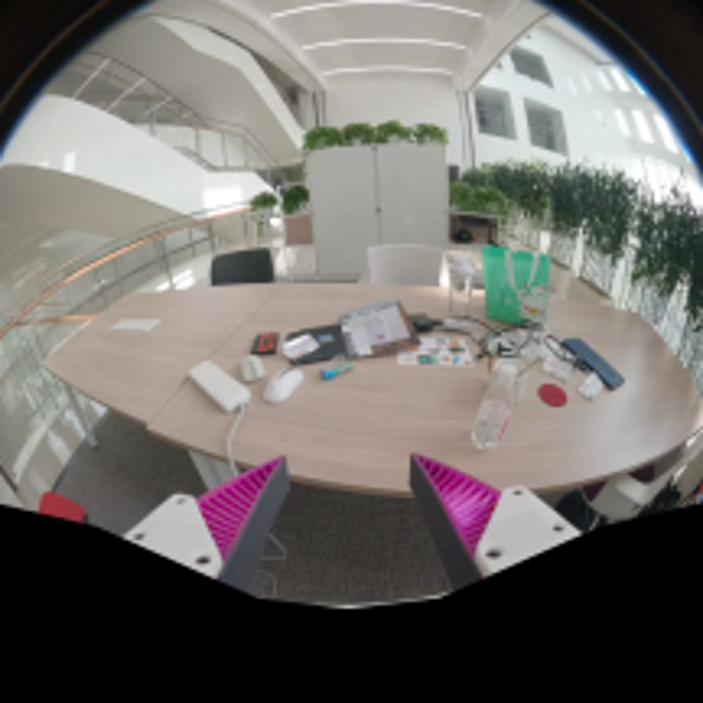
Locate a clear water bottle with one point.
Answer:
(493,414)

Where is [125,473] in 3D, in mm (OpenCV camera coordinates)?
(-1597, 867, 1359)

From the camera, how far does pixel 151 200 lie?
2.510 m

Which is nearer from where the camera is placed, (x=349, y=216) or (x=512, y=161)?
(x=349, y=216)

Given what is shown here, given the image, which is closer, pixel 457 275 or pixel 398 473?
pixel 398 473

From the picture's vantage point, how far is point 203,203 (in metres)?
3.534

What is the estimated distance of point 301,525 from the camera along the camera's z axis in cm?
122.1

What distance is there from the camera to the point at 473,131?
16.385 ft

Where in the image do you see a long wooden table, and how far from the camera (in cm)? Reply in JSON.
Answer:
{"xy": [180, 372], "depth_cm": 76.4}

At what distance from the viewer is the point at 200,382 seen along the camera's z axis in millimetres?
667

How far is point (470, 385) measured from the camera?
2.142 ft

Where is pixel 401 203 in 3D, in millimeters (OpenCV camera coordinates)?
(549, -1605, 2758)

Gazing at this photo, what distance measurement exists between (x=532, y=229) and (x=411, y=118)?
477.8 centimetres

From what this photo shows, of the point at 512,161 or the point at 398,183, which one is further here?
the point at 512,161

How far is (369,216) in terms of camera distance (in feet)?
9.499

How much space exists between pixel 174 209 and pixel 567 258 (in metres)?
5.326

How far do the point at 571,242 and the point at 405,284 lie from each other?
2985mm

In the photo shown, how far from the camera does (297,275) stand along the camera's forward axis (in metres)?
3.525

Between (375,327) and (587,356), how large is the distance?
726 mm
